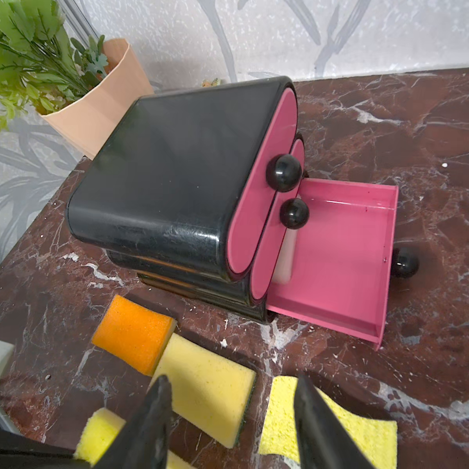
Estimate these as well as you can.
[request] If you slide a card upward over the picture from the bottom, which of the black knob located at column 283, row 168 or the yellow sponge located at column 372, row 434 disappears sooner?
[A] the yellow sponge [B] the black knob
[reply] A
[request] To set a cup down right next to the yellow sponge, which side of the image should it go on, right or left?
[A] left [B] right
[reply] B
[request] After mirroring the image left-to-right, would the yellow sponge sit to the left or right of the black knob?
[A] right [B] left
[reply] B
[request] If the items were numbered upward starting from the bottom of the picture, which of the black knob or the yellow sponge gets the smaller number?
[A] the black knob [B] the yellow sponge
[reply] B
